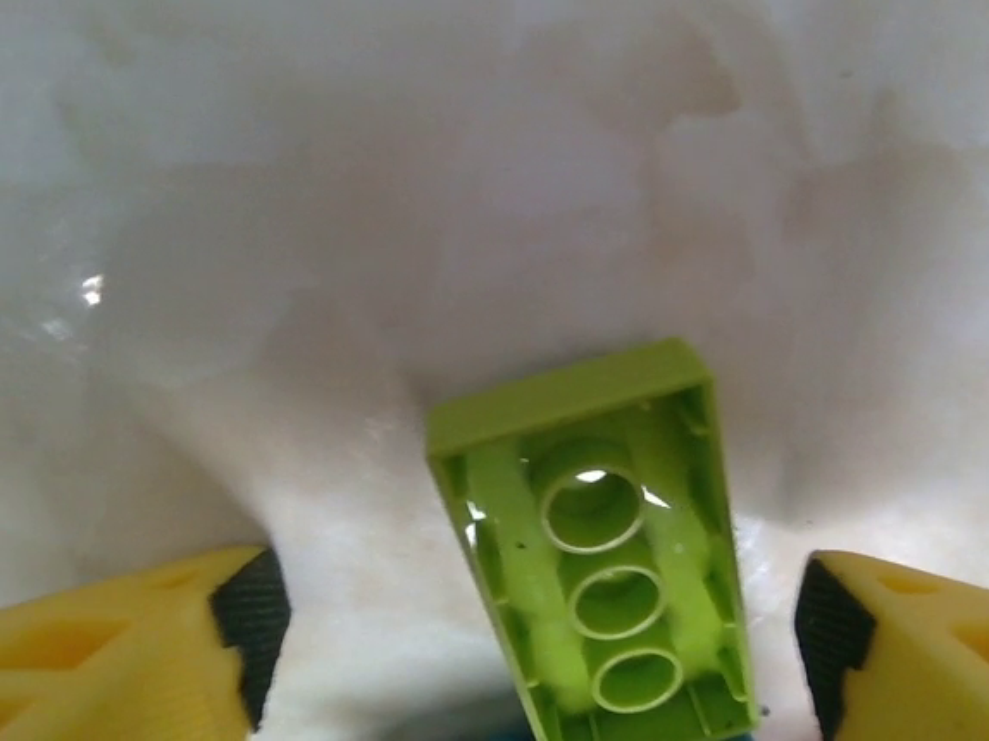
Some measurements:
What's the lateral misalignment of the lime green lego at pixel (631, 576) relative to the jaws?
right 0.013 metres
